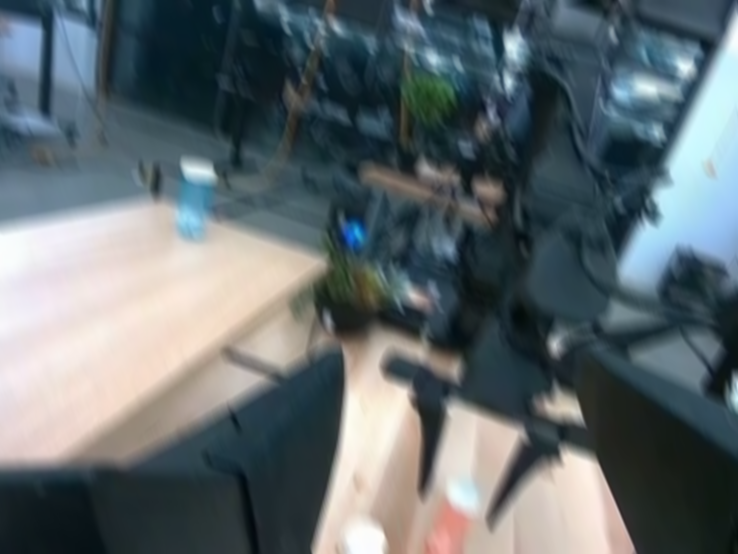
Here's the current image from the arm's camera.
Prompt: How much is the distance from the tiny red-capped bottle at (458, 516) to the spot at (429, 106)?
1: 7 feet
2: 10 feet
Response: 1

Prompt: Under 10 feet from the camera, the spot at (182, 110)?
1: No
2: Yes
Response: 1

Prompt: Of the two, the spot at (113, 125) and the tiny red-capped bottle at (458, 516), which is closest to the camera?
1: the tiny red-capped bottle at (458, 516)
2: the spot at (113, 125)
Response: 1

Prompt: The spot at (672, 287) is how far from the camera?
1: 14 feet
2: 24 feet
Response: 1

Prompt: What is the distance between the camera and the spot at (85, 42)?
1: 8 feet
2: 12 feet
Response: 2

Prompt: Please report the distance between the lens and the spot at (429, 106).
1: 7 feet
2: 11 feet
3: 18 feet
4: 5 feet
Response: 1

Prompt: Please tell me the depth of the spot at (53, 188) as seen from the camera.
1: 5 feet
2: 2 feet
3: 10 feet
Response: 3

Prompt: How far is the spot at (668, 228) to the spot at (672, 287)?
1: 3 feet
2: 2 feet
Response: 2

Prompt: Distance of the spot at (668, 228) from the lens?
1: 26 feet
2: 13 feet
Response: 2

